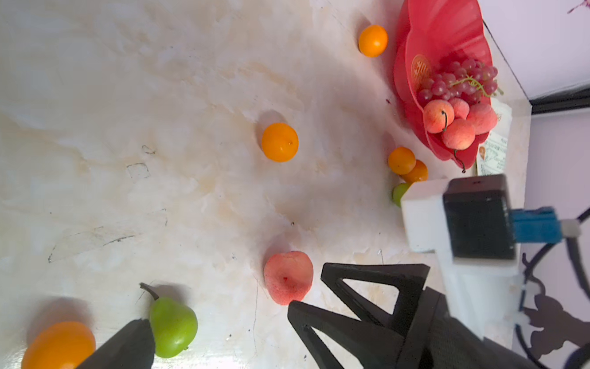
Of pixel (455, 52) and pixel (339, 331), the camera is closer to pixel (339, 331).
Seen from the camera, pixel (207, 335) lies at a depth of 9.5 in.
As the crow flies, the fruit bowl at pixel (439, 15) to pixel (198, 116) is 15.6 in.
